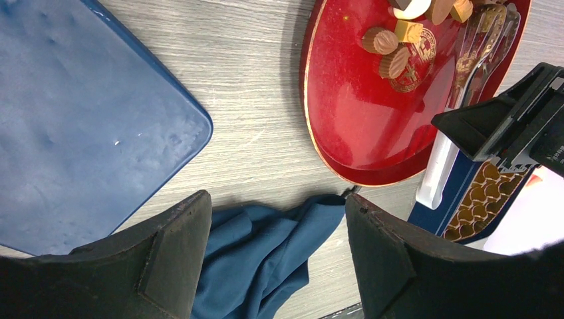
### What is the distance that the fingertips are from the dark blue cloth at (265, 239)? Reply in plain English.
The gap is 6.9 inches.

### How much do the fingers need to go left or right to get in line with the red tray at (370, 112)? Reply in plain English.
Roughly 4.1 inches to the right.

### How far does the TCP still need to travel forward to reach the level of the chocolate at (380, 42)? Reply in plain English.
That'd be 7.0 inches.

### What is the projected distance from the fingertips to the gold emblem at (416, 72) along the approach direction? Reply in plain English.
8.2 inches more.

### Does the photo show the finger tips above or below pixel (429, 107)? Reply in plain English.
The finger tips appear below pixel (429, 107) in the photo.

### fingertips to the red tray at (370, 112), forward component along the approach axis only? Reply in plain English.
Estimated 6.8 inches.

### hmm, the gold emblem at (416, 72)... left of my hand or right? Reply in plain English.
Right, no doubt.

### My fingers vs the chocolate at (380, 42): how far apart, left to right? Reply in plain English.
Best guess: 3.8 inches to the right.

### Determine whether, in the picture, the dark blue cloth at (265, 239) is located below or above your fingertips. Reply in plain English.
The dark blue cloth at (265, 239) appears below the fingertips in the picture.

